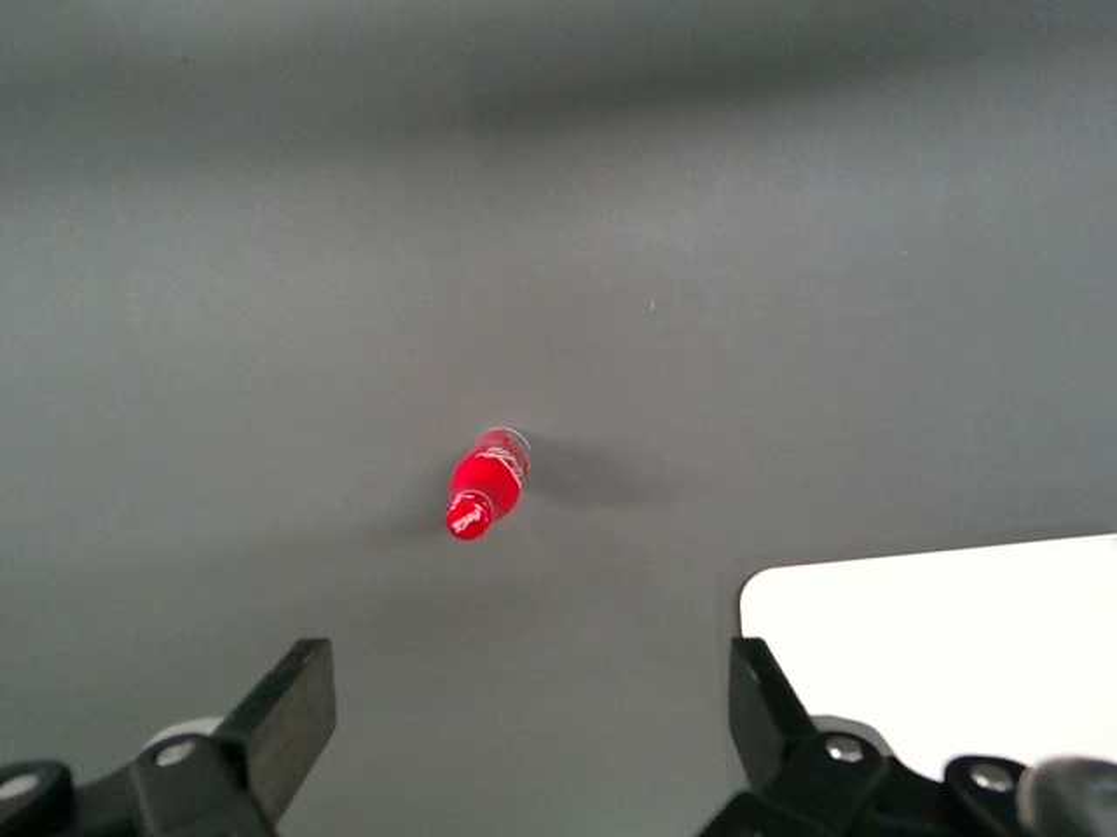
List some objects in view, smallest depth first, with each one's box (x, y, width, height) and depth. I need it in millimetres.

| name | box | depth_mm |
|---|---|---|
| red bottle | [445, 427, 84, 114] | 450 |
| white board | [740, 535, 377, 244] | 622 |

